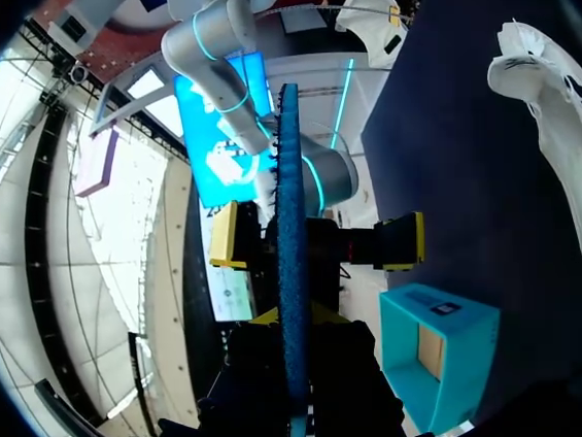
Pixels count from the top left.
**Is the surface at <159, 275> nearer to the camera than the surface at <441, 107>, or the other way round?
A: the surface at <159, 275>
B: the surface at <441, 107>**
B

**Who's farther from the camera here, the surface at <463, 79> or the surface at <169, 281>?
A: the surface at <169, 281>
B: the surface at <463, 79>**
A

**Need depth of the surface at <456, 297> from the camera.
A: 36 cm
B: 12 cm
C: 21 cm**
A

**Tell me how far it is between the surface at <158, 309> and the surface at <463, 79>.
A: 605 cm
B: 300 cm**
A

